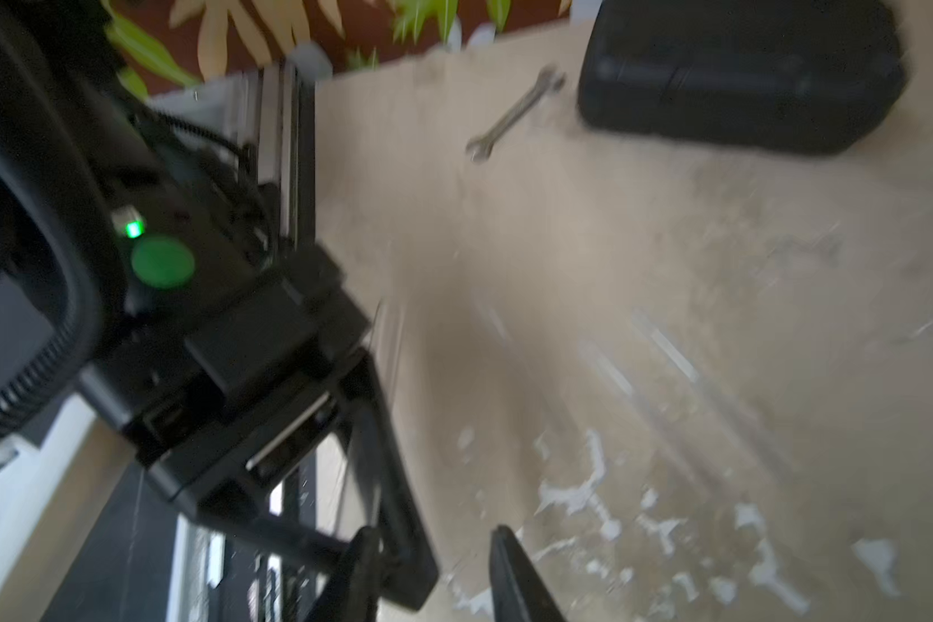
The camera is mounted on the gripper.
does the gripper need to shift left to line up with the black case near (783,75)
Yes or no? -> no
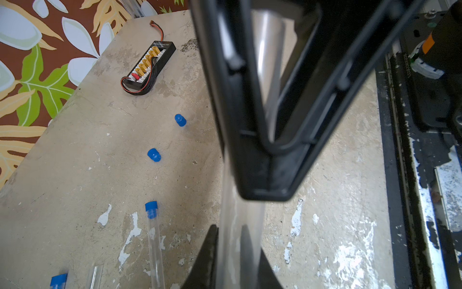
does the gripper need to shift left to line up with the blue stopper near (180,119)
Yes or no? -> yes
